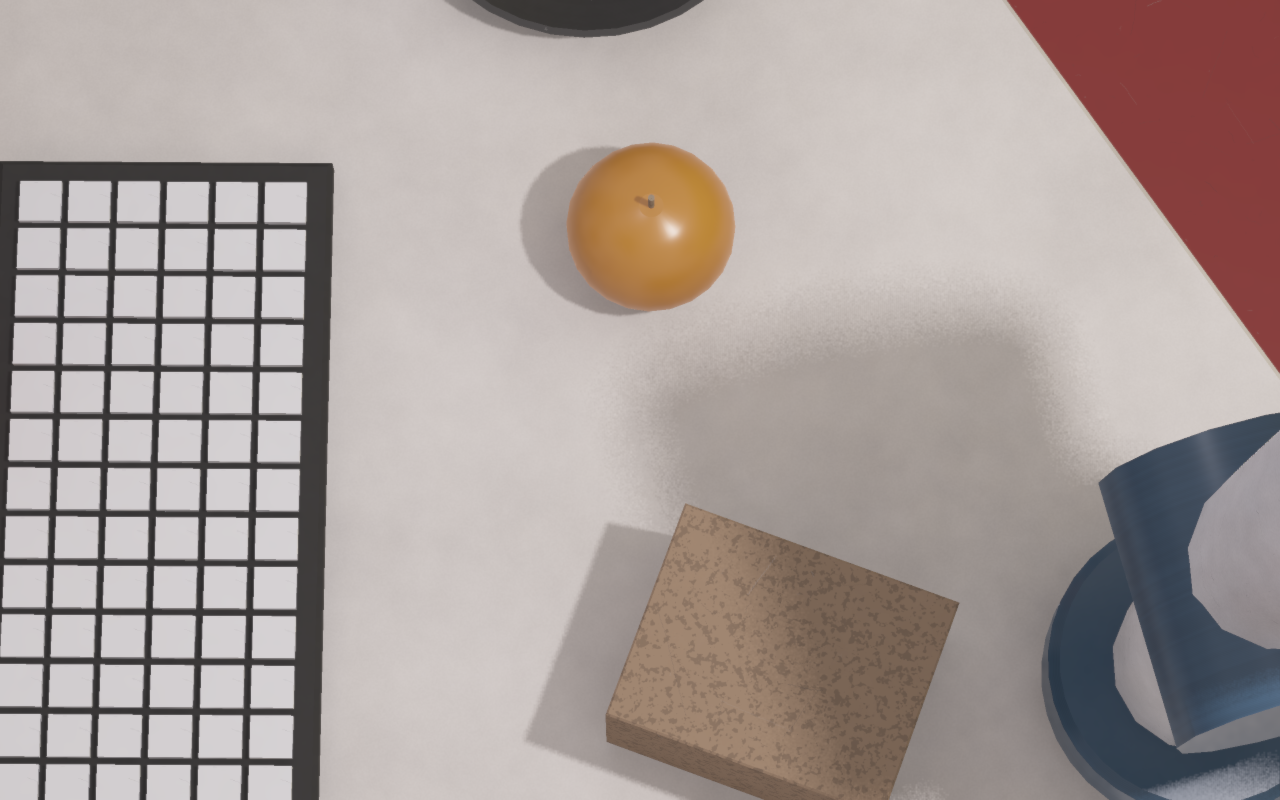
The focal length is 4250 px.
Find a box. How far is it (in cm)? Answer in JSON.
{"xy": [777, 666], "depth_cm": 155.8}
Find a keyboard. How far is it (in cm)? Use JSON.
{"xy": [163, 478], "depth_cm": 162.2}
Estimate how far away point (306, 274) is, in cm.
164.4
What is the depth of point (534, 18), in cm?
166.2
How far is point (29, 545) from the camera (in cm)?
161.6
